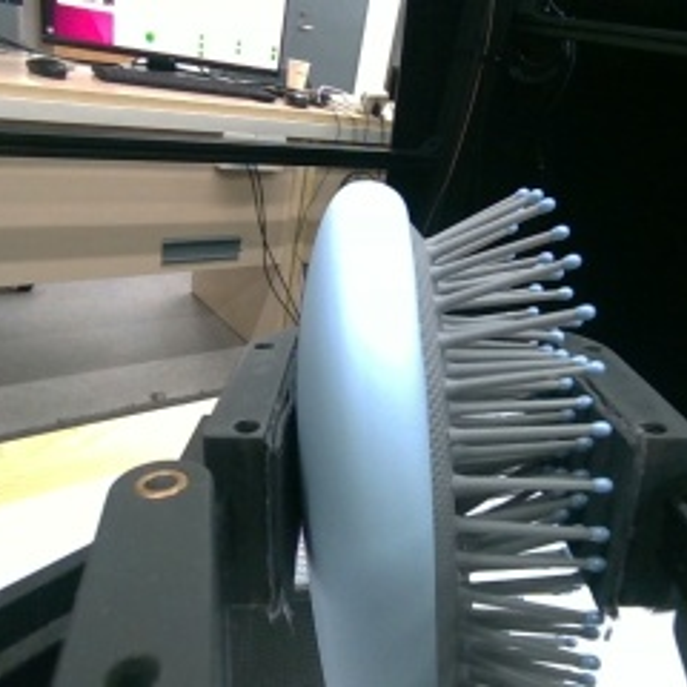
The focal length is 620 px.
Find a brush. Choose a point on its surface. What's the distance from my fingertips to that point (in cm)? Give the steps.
Where the fingertips would meet: at (412, 384), depth ≈ 11.4 cm
Brush: at (410, 493), depth ≈ 7.3 cm
Forward = object depth - fingertip depth = 7.3 - 11.4 = -4.1 cm
Right of the fingertips ≈ -0.4 cm
Down from the fingertips ≈ 1.0 cm
Straight-line distance = √(forward² + right² + down²) = √((-4.1)² + (-0.4)² + 1.0²) = 4.2 cm
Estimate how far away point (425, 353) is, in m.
0.079
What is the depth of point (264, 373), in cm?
9.4
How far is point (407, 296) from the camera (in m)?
0.082
